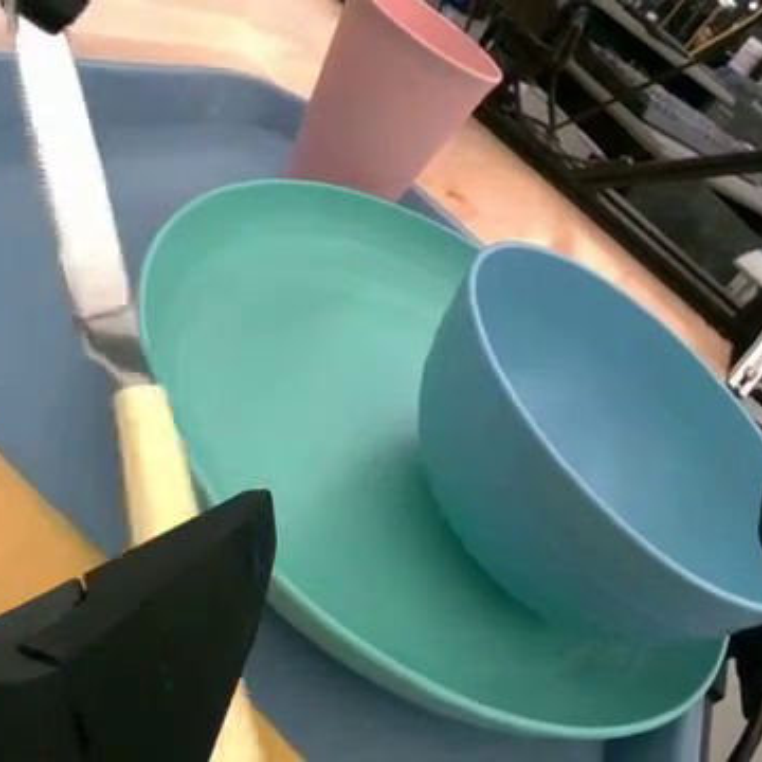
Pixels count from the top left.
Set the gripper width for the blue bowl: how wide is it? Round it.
Approx. 0.12 m
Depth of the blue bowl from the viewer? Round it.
Approx. 0.29 m
